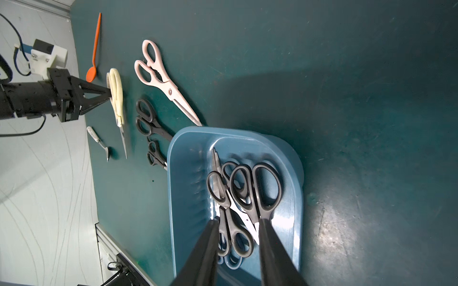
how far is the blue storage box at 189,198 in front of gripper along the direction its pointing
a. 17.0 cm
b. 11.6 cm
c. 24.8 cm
b. 11.6 cm
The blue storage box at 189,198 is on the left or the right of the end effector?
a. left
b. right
a. left
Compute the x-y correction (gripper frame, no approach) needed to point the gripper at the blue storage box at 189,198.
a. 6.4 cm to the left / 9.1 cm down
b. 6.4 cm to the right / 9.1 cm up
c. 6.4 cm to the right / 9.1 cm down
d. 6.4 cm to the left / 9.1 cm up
a. 6.4 cm to the left / 9.1 cm down
